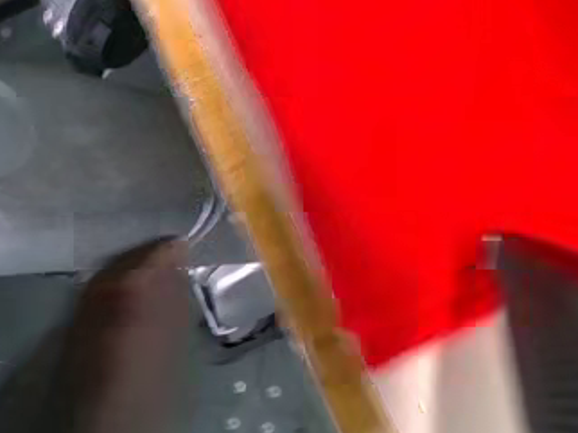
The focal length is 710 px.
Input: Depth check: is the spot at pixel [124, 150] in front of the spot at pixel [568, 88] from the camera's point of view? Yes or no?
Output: No.
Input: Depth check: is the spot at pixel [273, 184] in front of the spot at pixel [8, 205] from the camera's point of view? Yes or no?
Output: Yes.
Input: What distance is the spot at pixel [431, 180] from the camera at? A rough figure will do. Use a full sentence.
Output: The distance between the lens and the spot at pixel [431, 180] is 11cm.
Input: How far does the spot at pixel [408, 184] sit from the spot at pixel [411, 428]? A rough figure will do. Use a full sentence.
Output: The estimated distance from the spot at pixel [408, 184] to the spot at pixel [411, 428] is 4cm.
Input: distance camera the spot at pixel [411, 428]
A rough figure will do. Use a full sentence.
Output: The spot at pixel [411, 428] appears at a camera distance of 11cm.
